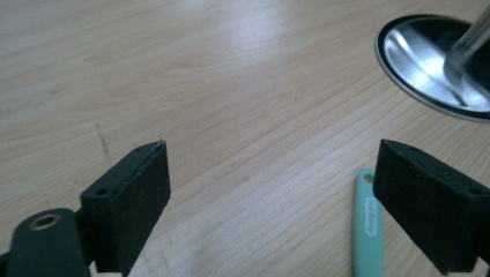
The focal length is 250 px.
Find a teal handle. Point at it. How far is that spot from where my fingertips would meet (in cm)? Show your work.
Where the fingertips would meet: pixel (267, 152), depth ≈ 11.2 cm
Teal handle: pixel (368, 210), depth ≈ 15.5 cm
Forward = object depth - fingertip depth = 15.5 - 11.2 = 4.3 cm
Right of the fingertips ≈ 6.7 cm
Down from the fingertips ≈ 3.9 cm
Total distance = √(forward² + right² + down²) = √(4.3² + 6.7² + 3.9²) = 8.9 cm
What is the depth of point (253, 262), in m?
0.144
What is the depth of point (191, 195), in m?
0.164
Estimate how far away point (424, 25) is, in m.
0.258
